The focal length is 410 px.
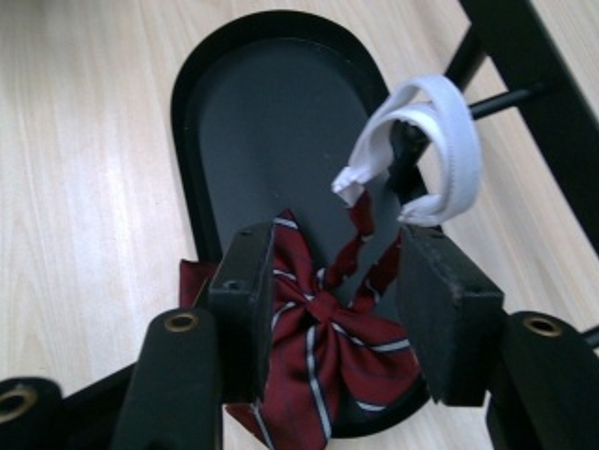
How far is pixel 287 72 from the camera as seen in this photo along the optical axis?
1.056 feet

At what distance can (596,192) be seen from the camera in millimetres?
108

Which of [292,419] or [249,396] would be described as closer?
[249,396]

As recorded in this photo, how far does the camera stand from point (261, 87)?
31.9cm

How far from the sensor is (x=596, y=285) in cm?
28.0

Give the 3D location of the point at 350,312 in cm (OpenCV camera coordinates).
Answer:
(3.0, 5.0, 23.6)

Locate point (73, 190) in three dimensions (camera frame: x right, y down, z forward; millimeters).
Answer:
(-169, -26, 303)

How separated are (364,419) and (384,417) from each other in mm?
13

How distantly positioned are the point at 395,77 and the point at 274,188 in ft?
0.44

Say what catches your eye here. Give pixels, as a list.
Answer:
- red striped bow tie (322, 329)

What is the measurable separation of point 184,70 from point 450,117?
0.25m

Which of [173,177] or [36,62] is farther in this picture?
[36,62]

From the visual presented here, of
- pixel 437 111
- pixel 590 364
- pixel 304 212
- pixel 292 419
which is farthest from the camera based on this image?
pixel 304 212

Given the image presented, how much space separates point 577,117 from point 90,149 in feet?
1.03

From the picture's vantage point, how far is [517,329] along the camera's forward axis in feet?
0.22

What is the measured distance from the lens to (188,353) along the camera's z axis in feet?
0.20

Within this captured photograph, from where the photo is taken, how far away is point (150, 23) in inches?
13.41

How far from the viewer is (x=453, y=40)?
0.33 metres
